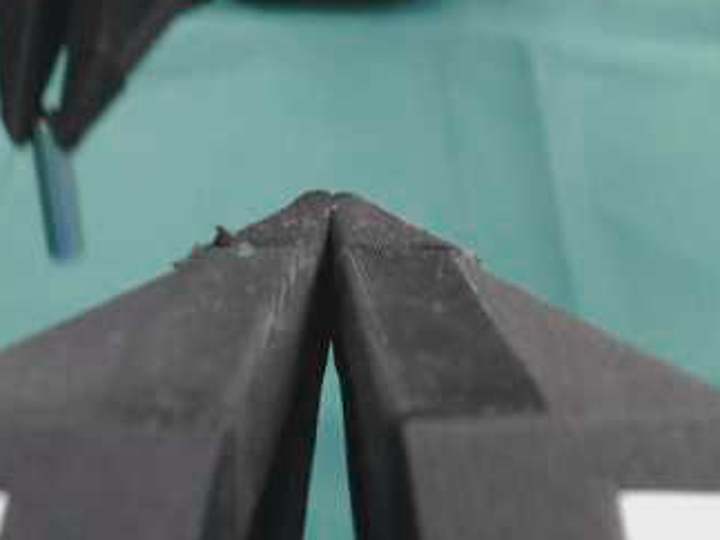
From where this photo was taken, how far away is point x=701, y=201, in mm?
552 millimeters
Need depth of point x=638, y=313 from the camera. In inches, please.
19.9 inches
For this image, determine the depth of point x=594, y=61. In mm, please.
621 millimeters
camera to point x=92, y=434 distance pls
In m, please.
0.061 meters
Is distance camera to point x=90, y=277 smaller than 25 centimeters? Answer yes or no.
No
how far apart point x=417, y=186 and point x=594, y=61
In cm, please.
12.3 centimeters
